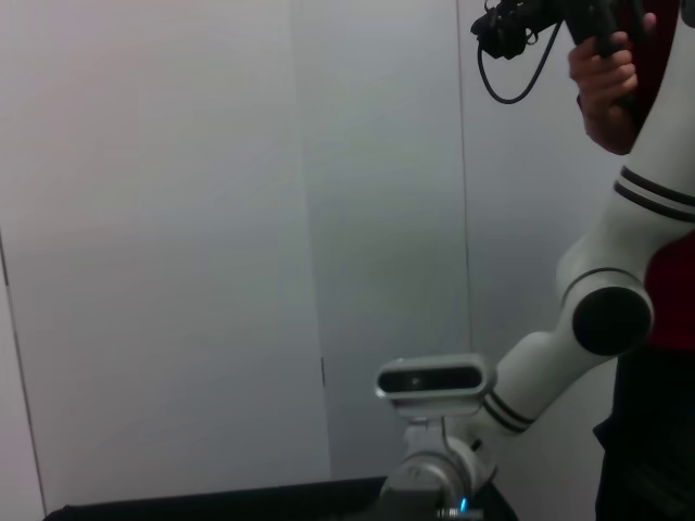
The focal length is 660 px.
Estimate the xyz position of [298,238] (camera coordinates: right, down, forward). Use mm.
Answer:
(-57, -34, 894)

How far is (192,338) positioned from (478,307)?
1.402 ft

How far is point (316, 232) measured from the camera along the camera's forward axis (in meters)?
0.92

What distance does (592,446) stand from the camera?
1103 mm

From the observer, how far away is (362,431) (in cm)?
97.3

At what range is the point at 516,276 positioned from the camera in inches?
40.06

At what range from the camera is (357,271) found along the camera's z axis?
940 millimetres

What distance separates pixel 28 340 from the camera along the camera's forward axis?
0.83 meters

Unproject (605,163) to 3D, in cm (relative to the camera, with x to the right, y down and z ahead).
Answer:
(41.0, -15.5, 103.3)

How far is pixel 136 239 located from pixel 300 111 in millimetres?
273

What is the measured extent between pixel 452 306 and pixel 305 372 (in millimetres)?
241

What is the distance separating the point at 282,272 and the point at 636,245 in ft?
1.55

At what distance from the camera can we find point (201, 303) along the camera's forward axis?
2.862 ft

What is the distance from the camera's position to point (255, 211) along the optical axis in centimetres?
87.5

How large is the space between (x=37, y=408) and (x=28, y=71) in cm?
41.5

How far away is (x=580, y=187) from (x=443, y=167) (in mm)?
238

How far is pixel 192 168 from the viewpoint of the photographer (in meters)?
0.85

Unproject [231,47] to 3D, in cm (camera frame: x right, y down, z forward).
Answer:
(-13.7, -27.4, 84.0)
